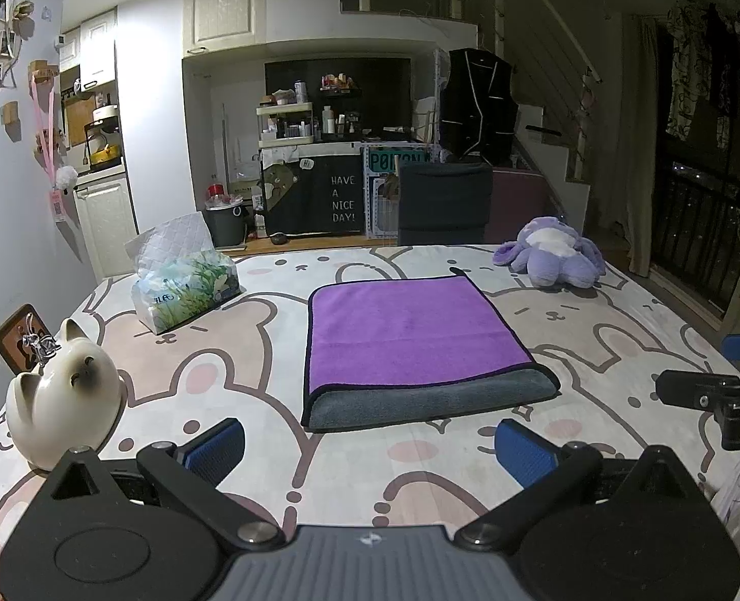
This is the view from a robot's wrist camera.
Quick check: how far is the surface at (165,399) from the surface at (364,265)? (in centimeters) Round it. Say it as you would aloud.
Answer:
forty-five centimetres
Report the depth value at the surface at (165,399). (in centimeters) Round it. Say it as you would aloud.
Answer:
forty-one centimetres
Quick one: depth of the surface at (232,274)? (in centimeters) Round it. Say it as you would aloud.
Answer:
sixty-two centimetres
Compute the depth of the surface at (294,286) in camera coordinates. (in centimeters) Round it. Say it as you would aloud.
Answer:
sixty-seven centimetres
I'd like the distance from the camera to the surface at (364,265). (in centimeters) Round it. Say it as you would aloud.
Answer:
seventy-five centimetres
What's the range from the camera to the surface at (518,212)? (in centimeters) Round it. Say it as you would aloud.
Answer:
two hundred eight centimetres
